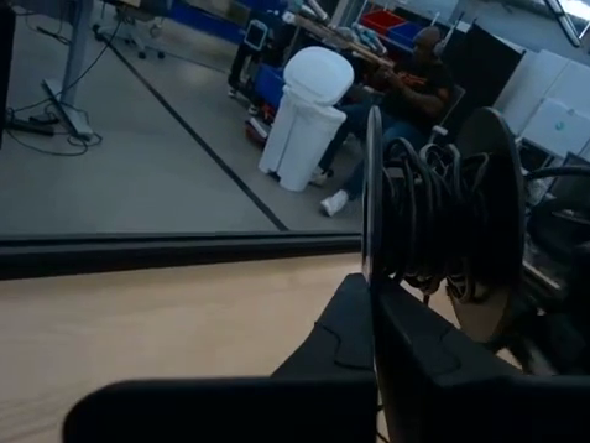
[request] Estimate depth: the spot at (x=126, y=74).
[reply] The camera is 350.4 centimetres from the spot at (x=126, y=74).
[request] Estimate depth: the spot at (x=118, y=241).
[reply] The camera is 30.0 centimetres from the spot at (x=118, y=241).
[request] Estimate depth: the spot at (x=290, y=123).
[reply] The camera is 268.3 centimetres from the spot at (x=290, y=123).
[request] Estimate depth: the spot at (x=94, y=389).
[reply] The camera is 21.7 centimetres from the spot at (x=94, y=389).
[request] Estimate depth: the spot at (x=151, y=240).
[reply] The camera is 31.4 centimetres from the spot at (x=151, y=240).
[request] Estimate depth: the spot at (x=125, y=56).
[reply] The camera is 399.0 centimetres from the spot at (x=125, y=56).
